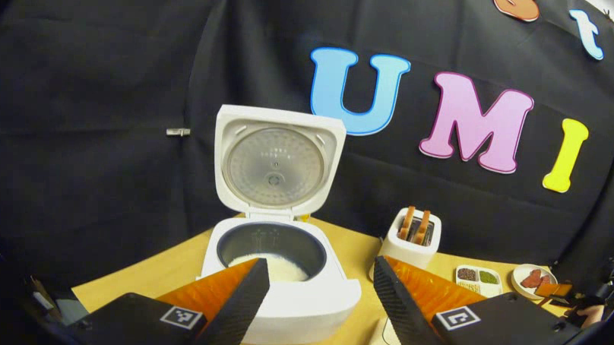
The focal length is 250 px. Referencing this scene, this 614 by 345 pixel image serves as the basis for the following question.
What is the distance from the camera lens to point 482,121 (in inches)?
22.03

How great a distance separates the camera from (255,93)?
0.784 meters

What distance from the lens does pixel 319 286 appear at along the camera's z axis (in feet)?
0.952

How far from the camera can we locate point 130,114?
665mm

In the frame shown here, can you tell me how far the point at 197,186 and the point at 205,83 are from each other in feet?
1.531

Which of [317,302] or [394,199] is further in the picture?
[394,199]

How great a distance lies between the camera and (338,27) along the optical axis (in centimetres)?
65.7

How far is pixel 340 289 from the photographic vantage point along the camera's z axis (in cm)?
29.1

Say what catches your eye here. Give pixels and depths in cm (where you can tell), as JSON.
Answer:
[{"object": "white rice cooker", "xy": [286, 299], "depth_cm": 26.6}, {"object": "pale container", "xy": [389, 343]}]

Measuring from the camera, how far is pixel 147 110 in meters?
0.716

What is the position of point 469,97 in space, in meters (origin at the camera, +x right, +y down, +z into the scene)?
(0.473, -0.238, 0.562)

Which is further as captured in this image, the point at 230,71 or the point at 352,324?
the point at 230,71

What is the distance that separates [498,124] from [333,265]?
0.631 m

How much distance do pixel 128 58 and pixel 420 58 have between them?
0.959 metres

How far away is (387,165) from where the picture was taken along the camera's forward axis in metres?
0.714

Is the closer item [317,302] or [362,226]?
[317,302]

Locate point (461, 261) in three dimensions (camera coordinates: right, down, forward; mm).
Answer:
(462, 324, 587)

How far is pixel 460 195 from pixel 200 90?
99.6cm
